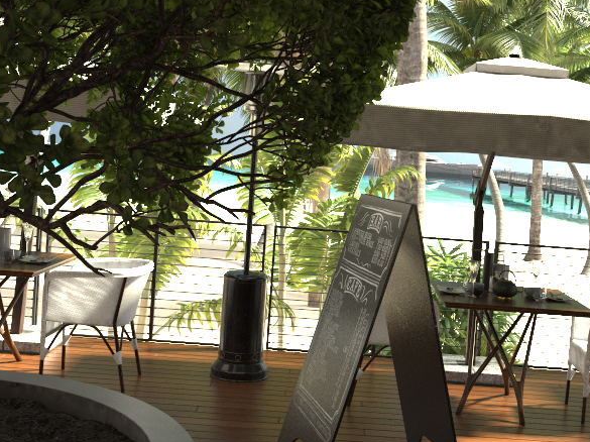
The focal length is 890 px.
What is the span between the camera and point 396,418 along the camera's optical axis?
5.49 meters

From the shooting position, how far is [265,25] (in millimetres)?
2253

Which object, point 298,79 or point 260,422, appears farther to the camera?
point 260,422

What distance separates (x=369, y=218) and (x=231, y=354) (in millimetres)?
2093

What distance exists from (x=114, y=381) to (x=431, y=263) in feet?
21.0

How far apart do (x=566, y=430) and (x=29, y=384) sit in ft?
12.3

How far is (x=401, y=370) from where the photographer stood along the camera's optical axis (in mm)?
4717

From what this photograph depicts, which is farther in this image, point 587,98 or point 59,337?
point 59,337

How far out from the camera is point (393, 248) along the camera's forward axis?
13.1 ft

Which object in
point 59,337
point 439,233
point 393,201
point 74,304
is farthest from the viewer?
point 439,233

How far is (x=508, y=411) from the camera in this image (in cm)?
579

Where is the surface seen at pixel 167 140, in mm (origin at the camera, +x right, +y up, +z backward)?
(-235, 149, -1682)

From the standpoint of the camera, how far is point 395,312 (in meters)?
4.60

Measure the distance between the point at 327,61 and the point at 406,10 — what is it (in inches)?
6.4

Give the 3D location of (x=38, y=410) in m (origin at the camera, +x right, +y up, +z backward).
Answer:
(-0.73, -0.54, -2.64)

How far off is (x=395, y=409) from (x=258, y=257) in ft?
23.1

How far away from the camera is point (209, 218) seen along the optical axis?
1072cm

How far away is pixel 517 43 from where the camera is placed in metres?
30.5

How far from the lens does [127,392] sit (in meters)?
5.73

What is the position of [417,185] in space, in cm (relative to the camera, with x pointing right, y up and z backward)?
(178, 52, -1294)

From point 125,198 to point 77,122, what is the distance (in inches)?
73.3

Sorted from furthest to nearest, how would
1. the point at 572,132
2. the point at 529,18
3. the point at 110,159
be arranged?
the point at 529,18 → the point at 572,132 → the point at 110,159
